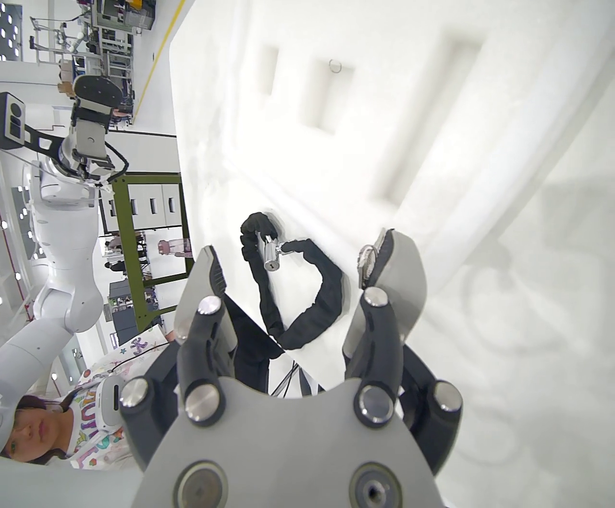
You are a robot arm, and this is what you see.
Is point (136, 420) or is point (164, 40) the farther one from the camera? point (164, 40)
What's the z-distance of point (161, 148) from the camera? 174.2 cm
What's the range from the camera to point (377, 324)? 7.4 cm
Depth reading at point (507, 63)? 8.5 cm
